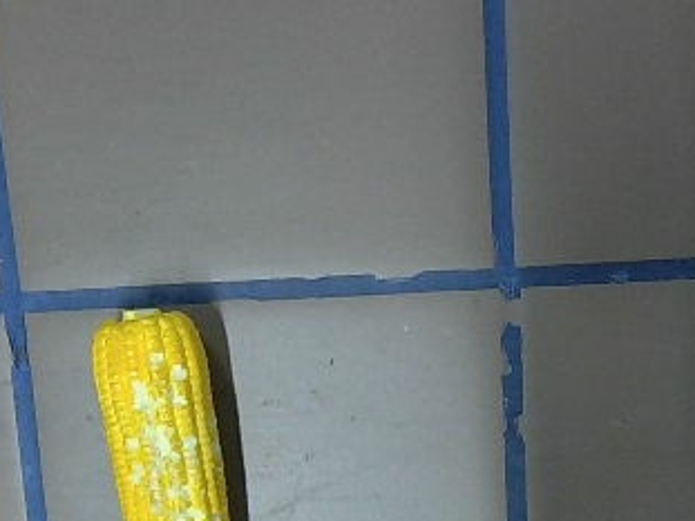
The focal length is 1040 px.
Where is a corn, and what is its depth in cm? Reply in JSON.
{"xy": [148, 358], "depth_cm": 45.4}
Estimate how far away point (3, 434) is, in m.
0.51
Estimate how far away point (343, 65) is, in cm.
47.2
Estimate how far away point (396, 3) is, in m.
0.47
